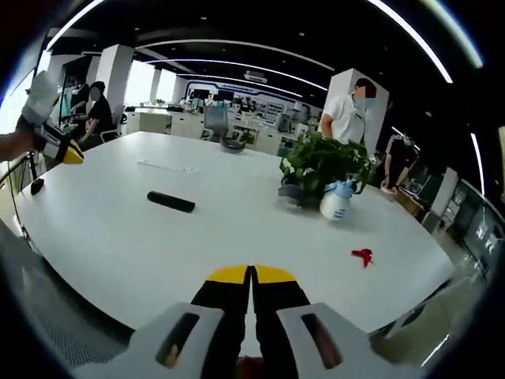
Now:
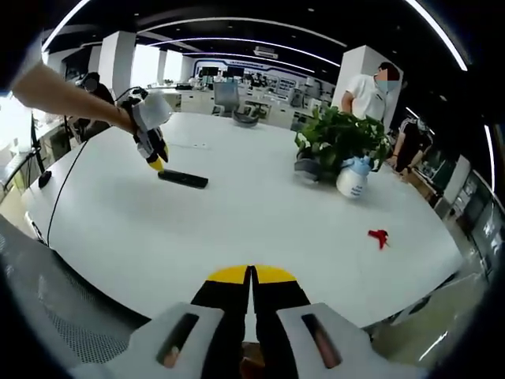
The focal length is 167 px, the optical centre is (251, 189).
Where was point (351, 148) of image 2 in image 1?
[334, 173]
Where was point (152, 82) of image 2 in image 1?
[145, 101]
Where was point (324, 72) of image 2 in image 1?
[312, 96]
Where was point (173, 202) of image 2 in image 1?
[161, 224]
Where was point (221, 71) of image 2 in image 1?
[212, 94]
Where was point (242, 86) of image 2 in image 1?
[231, 110]
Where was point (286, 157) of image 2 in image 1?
[271, 182]
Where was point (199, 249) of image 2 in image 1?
[185, 269]
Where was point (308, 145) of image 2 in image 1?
[292, 171]
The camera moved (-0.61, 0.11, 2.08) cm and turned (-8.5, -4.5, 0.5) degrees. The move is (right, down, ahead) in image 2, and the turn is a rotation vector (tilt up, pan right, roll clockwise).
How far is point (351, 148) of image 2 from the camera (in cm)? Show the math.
In image 1: (334, 173)
Lens distortion: too large to triangulate
Depth by eye ≈ 48.7 cm
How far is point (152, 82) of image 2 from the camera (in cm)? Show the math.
In image 1: (145, 101)
Lens distortion: too large to triangulate
Depth by eye ≈ 409.2 cm
